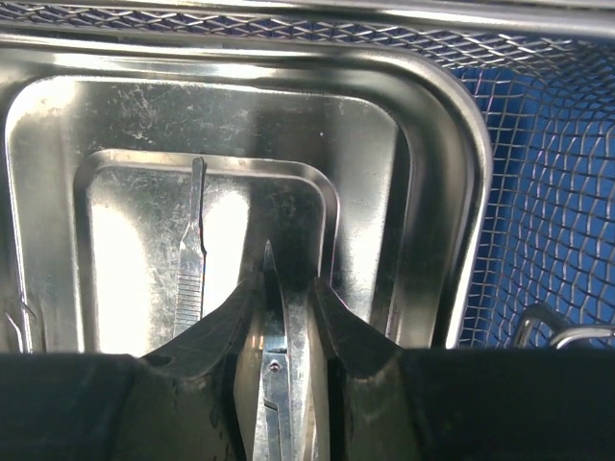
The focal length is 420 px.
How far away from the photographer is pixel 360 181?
147 millimetres

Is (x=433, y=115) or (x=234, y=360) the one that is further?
(x=433, y=115)

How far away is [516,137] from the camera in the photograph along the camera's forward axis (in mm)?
141

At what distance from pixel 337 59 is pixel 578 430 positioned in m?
0.12

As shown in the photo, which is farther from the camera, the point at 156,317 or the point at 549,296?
the point at 156,317

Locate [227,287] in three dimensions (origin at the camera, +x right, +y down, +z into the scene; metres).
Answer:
(-0.030, 0.022, 0.157)

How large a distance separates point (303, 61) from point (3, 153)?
10.8 centimetres

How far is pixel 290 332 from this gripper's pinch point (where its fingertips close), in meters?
0.02

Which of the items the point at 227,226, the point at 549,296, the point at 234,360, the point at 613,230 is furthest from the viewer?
the point at 227,226

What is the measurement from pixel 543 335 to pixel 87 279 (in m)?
0.16

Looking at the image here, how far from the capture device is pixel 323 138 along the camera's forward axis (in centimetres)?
14.2

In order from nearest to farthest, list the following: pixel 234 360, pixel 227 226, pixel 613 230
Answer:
1. pixel 234 360
2. pixel 613 230
3. pixel 227 226

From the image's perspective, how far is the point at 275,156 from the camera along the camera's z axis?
0.470 feet

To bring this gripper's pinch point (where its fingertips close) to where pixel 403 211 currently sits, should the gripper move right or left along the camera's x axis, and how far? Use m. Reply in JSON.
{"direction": "right", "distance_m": 0.043}

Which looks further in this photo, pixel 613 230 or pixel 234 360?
pixel 613 230

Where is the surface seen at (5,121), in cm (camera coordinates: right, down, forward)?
(-10.3, -3.7, 13.7)

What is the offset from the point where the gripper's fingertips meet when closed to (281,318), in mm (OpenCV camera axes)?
(-2, 14, 11)

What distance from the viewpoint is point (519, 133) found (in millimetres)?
140

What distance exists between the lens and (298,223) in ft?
0.49

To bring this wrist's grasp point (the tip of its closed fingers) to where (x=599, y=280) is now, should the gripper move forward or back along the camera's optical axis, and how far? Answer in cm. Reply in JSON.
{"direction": "back", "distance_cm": 4.1}

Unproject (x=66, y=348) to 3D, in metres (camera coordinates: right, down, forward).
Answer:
(-0.097, 0.048, 0.163)

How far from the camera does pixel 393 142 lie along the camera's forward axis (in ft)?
0.47

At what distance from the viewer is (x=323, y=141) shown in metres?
0.14

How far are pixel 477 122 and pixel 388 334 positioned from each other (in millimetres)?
84

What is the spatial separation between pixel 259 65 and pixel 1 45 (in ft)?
0.23

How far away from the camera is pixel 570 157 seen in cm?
12.1
